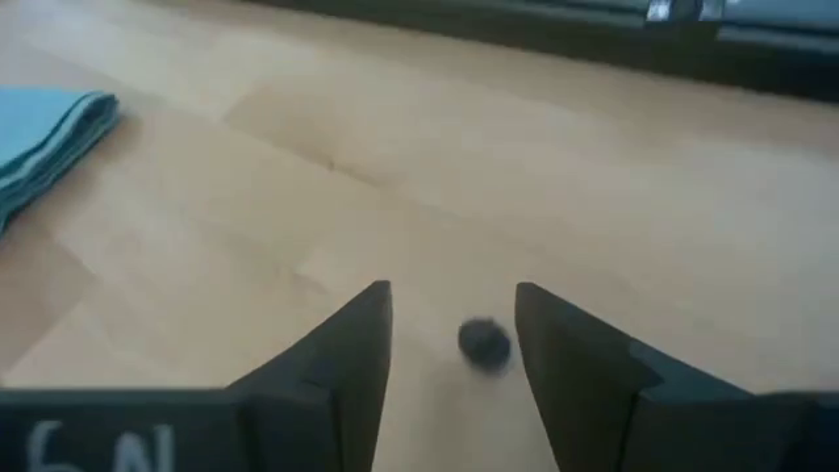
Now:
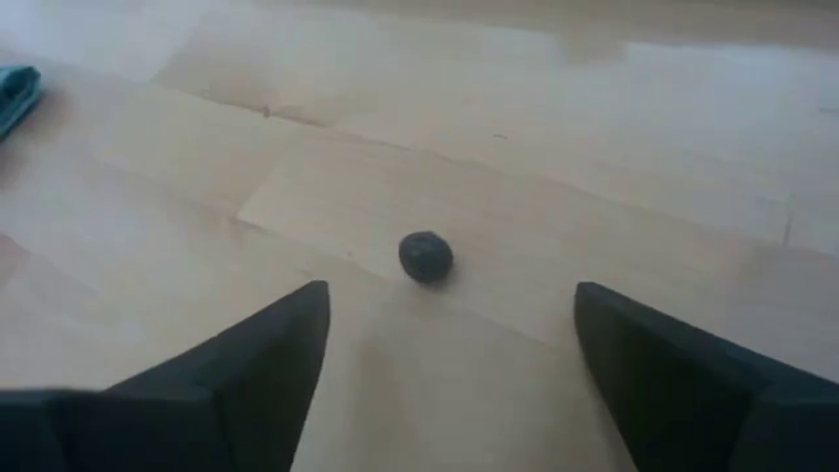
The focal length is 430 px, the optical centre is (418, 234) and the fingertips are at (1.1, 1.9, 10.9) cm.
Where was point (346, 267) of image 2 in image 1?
[402, 337]
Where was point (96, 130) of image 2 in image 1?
[165, 163]
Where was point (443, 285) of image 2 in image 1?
[496, 370]
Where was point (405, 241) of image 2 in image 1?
[466, 326]
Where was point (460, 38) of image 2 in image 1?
[516, 113]
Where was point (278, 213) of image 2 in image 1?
[338, 273]
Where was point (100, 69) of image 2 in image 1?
[173, 100]
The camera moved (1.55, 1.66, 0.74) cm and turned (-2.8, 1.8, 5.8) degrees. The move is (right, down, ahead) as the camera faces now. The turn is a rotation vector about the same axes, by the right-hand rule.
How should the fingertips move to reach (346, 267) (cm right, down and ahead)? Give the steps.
Match in image 1: (402, 337)
Lens distortion: small
With the camera's turn undone = (402, 337) rotated by (2.8, -1.8, -5.8) degrees = (398, 317)
Parallax in x = 398 - 346 = 52 px
Pixels from centre = 398 - 418 = -20 px
Depth = (focal length * move right - pixels from centre * move ahead) / parallax = (430 * 1.55 - (-20) * 0.74) / 52 = (666.5 - (-14.8)) / 52 = 681.3 / 52 = 13.1 cm
Right of the camera = (x - centre x) * depth / focal length = (346 - 418) * 13.1 / 430 = -2.2 cm
Down from the camera = (y - centre y) * depth / focal length = (267 - 234) * 13.1 / 430 = 1.0 cm
Offset = (right, down, depth) - fingertips = (-2.2, 1.0, 13.1) - (1.1, 1.9, 10.9) = (-3.3, -0.9, 2.2) cm
If I closed now, would that point be between the fingertips? no
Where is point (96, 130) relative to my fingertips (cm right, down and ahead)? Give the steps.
Match in image 1: (165, 163)
Lens distortion: small
With the camera's turn undone = (165, 163) rotated by (2.8, -1.8, -5.8) degrees = (137, 167)
Parallax in x = 137 - 96 = 41 px
Pixels from centre = 137 - 418 = -281 px
Depth = (focal length * move right - pixels from centre * move ahead) / parallax = (430 * 1.55 - (-281) * 0.74) / 41 = (666.5 - (-207.94)) / 41 = 874.44 / 41 = 21.3 cm
Right of the camera ≈ -16.1 cm
Down from the camera ≈ -5.2 cm
Offset = (right, down, depth) - fingertips = (-16.1, -5.2, 21.3) - (1.1, 1.9, 10.9) = (-17.2, -7.1, 10.4) cm
If I closed now, would that point be between the fingertips? no
